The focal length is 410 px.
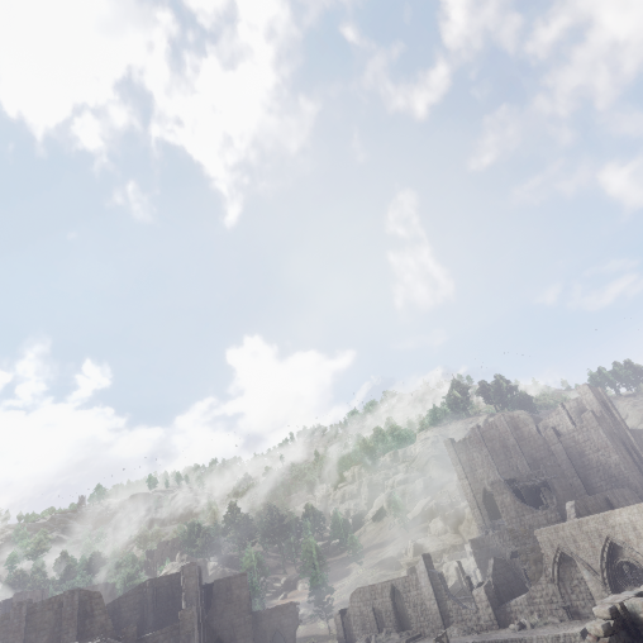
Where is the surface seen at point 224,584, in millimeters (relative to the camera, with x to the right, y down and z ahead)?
(-12253, 33412, 51595)

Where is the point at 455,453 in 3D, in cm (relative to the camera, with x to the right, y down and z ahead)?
(1985, 1993, 6067)

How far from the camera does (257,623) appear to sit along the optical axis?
50715mm

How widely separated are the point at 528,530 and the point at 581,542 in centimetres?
1431

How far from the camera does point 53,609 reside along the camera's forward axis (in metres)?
37.5

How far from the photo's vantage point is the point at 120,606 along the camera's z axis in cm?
4567

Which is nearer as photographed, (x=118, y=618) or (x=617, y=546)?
(x=617, y=546)

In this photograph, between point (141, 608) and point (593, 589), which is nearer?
point (593, 589)

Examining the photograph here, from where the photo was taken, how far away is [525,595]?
32740mm

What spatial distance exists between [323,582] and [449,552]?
28415 millimetres

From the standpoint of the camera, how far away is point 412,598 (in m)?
40.4

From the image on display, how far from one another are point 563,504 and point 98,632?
46.6m

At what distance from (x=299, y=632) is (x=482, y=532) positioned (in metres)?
32.4

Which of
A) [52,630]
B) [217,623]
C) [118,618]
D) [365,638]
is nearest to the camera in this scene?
[52,630]

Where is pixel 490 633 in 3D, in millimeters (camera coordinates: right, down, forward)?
(13613, 25294, 33113)

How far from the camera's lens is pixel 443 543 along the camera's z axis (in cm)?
7834

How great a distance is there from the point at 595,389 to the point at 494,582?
105 ft

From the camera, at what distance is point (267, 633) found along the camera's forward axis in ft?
165

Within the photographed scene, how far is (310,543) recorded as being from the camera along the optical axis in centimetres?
7799

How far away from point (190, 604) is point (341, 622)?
55.6ft

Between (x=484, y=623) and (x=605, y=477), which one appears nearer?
(x=484, y=623)

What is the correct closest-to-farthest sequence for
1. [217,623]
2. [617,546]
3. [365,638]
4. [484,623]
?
[617,546] → [484,623] → [365,638] → [217,623]

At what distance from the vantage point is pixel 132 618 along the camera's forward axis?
149 feet
